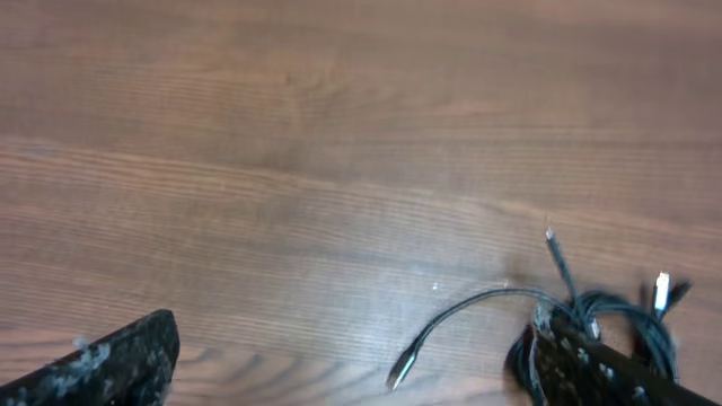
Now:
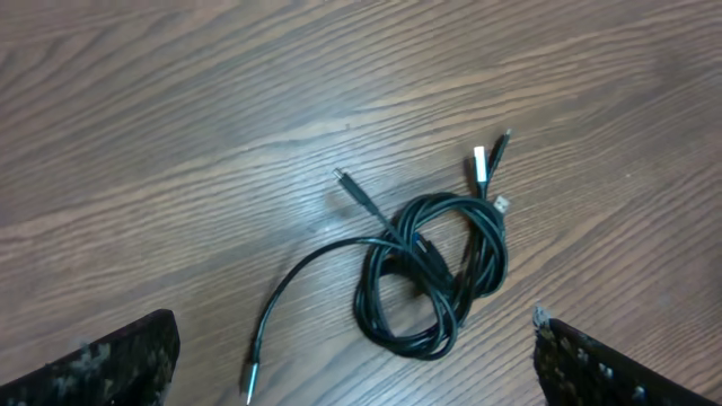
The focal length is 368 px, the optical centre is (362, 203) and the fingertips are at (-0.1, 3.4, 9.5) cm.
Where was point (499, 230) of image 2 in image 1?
[671, 358]
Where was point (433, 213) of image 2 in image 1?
[610, 310]
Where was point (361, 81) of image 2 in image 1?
[564, 192]
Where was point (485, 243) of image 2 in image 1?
[652, 363]
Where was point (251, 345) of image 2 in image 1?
[413, 343]
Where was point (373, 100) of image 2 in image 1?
[570, 209]
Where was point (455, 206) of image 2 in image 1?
[631, 314]
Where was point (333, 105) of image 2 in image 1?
[538, 199]
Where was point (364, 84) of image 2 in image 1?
[566, 195]
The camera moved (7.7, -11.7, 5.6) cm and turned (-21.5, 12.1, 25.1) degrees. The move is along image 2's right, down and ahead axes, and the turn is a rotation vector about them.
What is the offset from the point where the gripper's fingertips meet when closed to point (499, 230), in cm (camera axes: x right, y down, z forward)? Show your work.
In image 1: (671, 358)
Lens distortion: small
Without the rotation = (671, 358) rotated by (21.5, -12.1, -25.1) degrees = (557, 99)
Parallax in y = 99 - 230 = -131 px
Pixels from centre = 99 - 203 = -104 px
Depth = (focal length × move down - pixels from centre × move ahead) / parallax = (368 × (-11.7) - (-104) × 5.6) / (-131) = (-4305.6 - (-582.4)) / (-131) = -3723.2 / (-131) = 28.4 cm
Right of the camera = (x - centre x) × depth / focal length = (499 - 362) × 28.4 / 368 = 10.6 cm
Down from the camera = (y - centre y) × depth / focal length = (230 - 203) × 28.4 / 368 = 2.1 cm
From the fingertips = (right, down, depth) - fingertips = (10.6, 2.1, 28.4) - (-0.1, 3.4, 9.5) = (10.7, -1.3, 18.9) cm
Between the fingers? no
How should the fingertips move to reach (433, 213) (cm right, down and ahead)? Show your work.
In image 1: (610, 310)
Lens distortion: small
Without the rotation = (610, 310) rotated by (21.5, -12.1, -25.1) degrees = (504, 81)
Parallax in y = 81 - 213 = -132 px
Pixels from centre = 81 - 203 = -122 px
Depth = (focal length × move down - pixels from centre × move ahead) / parallax = (368 × (-11.7) - (-122) × 5.6) / (-132) = (-4305.6 - (-683.2)) / (-132) = -3622.4 / (-132) = 27.4 cm
Right of the camera = (x - centre x) × depth / focal length = (433 - 362) × 27.4 / 368 = 5.3 cm
Down from the camera = (y - centre y) × depth / focal length = (213 - 203) × 27.4 / 368 = 0.7 cm
From the fingertips = (right, down, depth) - fingertips = (5.3, 0.7, 27.4) - (-0.1, 3.4, 9.5) = (5.4, -2.7, 17.9) cm
Between the fingers? no
